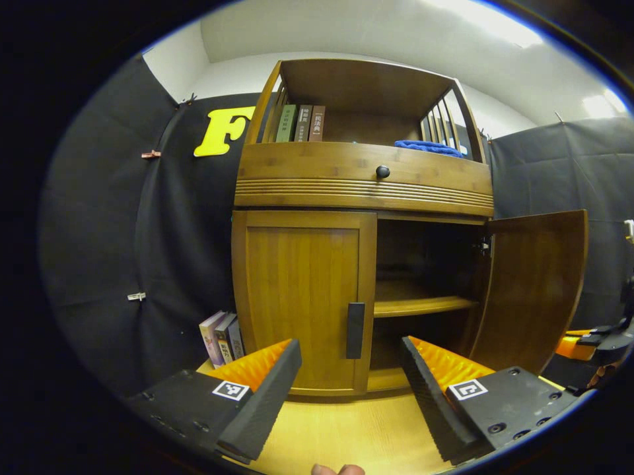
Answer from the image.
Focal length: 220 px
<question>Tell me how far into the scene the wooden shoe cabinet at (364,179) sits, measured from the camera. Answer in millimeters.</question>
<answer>382 millimeters</answer>
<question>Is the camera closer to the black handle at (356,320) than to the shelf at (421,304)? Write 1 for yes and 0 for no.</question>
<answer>1</answer>
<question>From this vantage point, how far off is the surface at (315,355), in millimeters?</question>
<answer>401 millimeters</answer>
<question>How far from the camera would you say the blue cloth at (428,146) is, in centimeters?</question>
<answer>45.0 centimeters</answer>
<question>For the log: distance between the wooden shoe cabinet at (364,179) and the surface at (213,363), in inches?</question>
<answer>30.3 inches</answer>
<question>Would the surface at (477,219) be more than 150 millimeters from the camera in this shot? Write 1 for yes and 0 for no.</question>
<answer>1</answer>
